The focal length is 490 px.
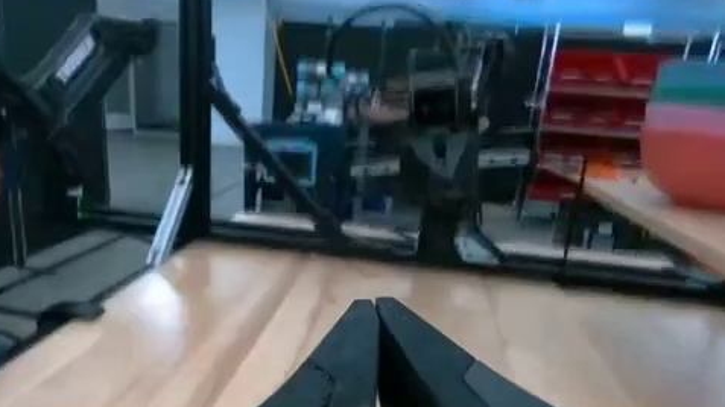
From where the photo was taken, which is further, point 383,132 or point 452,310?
point 452,310

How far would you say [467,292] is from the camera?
612 millimetres

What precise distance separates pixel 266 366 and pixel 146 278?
0.24 meters

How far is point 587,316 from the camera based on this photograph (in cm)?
57.4

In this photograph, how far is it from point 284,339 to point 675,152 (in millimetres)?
392

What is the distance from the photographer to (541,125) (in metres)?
3.96

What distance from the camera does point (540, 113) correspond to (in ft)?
12.97

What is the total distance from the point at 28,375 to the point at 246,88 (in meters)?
3.56

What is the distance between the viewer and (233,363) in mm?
401

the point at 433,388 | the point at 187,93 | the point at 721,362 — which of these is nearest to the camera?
the point at 433,388

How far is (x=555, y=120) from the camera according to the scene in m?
3.95

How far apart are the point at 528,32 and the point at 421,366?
14.158ft

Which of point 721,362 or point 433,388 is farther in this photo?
point 721,362

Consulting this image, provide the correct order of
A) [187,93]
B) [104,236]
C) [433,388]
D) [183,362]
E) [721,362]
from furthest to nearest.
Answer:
[104,236] > [187,93] > [721,362] > [183,362] > [433,388]

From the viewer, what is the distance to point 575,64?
3.90 metres

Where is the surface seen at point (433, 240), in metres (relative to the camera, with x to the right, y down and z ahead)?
(0.095, 0.051, 0.679)

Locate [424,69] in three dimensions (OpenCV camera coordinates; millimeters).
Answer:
(61, -134, 507)

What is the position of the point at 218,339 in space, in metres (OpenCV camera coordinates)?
(-0.134, 0.125, 0.438)

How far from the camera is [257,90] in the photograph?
12.177 feet

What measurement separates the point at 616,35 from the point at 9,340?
4453 millimetres

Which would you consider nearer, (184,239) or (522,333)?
(522,333)

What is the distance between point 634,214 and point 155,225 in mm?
611

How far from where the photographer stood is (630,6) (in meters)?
3.99
